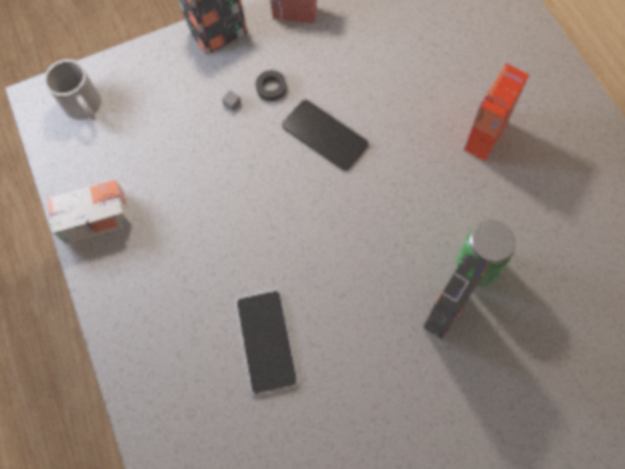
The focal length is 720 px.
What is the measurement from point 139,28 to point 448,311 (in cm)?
155.6

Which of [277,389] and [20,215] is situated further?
[20,215]

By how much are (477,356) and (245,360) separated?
0.368m

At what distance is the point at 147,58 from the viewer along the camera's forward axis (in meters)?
1.365

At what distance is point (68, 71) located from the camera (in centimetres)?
129.2

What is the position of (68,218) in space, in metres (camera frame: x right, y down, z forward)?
(-0.404, -0.027, 1.194)

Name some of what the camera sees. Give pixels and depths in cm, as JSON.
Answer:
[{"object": "phone", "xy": [266, 342], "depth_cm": 117.3}, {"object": "box", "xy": [455, 295], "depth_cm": 101.7}, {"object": "jar", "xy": [490, 249], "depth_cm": 108.2}]

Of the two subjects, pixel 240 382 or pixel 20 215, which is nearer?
pixel 240 382

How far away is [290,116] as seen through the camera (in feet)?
4.279

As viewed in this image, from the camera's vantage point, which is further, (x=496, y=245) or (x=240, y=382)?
(x=240, y=382)

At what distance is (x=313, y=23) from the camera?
1.376 m

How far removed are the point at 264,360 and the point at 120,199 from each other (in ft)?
1.181

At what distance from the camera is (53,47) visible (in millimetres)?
2168

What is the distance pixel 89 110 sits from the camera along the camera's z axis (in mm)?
1254

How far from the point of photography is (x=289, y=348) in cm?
116.8

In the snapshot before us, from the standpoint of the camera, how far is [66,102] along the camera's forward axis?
1.262 metres

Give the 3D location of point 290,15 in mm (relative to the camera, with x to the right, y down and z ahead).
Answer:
(-42, -421, 1364)

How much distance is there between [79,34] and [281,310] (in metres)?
1.403
